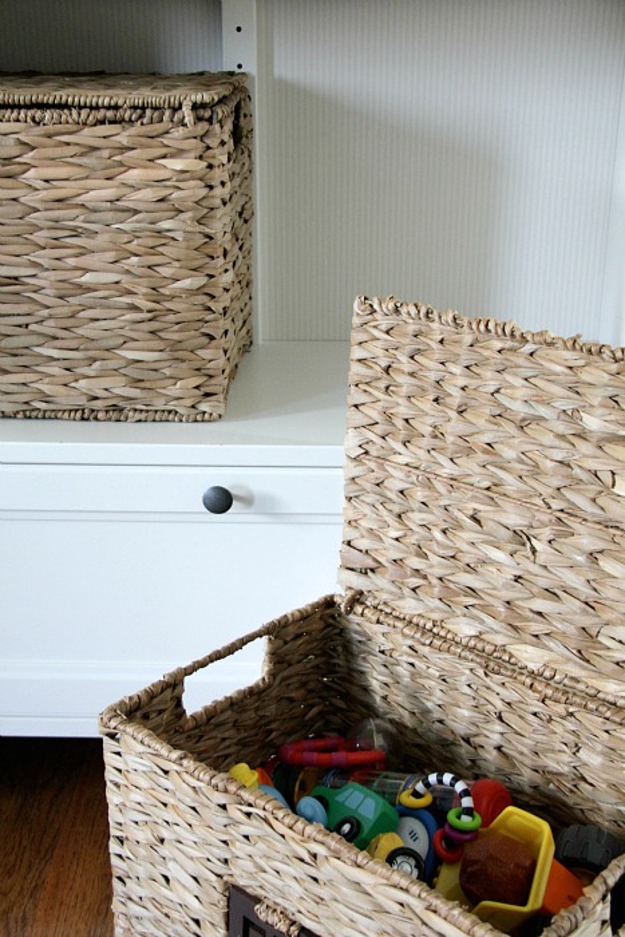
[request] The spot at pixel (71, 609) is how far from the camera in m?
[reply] It's 1.94 meters away.
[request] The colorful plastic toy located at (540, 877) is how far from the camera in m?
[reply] It's 1.53 meters away.
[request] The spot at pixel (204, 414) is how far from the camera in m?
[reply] It's 1.94 meters away.
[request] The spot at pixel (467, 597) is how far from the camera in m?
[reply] It's 1.66 meters away.
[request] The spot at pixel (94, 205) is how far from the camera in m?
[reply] It's 1.82 meters away.
